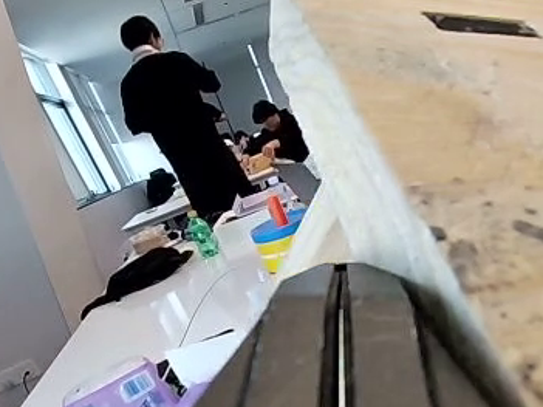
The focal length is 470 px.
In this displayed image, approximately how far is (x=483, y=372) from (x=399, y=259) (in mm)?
23

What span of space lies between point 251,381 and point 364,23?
97 mm

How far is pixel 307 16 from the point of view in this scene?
12.3 centimetres

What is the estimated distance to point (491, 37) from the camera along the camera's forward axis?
0.130 meters

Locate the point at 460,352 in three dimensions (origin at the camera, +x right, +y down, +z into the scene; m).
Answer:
(0.029, 0.023, 0.067)

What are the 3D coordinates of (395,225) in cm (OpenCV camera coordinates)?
(2.2, 0.4, 8.0)

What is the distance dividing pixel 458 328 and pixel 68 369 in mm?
1052

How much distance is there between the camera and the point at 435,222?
0.240ft

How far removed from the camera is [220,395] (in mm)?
63

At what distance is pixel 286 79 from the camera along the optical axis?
138 millimetres

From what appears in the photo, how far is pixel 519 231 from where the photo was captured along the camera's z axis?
0.242ft

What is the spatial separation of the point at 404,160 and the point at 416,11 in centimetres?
7.4

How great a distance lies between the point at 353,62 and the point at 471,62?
3.2cm

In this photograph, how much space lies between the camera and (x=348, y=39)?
0.381 feet

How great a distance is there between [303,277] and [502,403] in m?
0.037

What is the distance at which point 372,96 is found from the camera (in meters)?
0.098

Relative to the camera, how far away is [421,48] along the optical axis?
11.8 centimetres

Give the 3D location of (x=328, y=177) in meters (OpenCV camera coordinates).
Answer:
(0.014, -0.006, 0.111)
